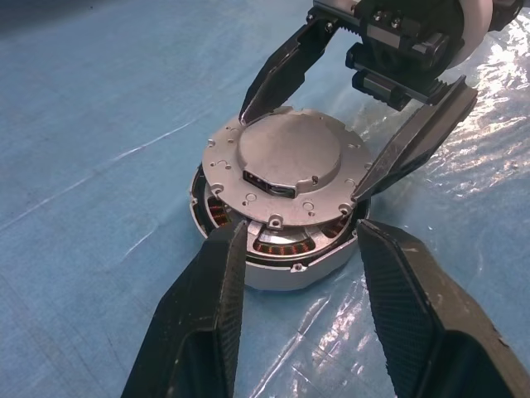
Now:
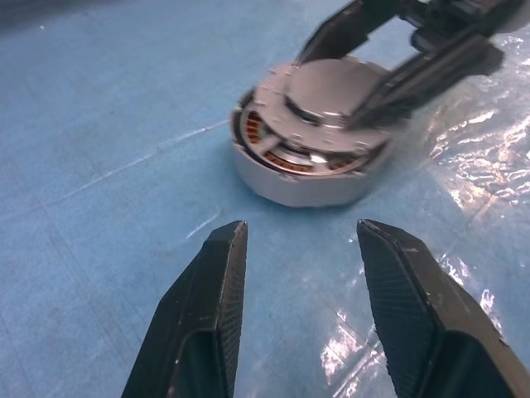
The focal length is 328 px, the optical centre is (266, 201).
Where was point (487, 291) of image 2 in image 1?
hidden
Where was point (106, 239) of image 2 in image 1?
[44, 266]
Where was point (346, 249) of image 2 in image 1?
hidden
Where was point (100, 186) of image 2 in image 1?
[37, 215]
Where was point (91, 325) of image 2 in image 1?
[32, 352]
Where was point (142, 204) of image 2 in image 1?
[79, 227]
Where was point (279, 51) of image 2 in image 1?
[211, 64]
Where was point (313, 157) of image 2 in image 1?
moved
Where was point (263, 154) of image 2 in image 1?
moved
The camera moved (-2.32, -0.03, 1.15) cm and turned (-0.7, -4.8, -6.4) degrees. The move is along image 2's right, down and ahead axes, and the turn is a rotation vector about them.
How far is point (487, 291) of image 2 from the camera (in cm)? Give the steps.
In image 1: hidden, so can't triangulate
Estimated depth ≈ 16.0 cm
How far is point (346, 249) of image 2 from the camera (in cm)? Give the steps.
In image 1: hidden, so can't triangulate
Estimated depth ≈ 17.4 cm
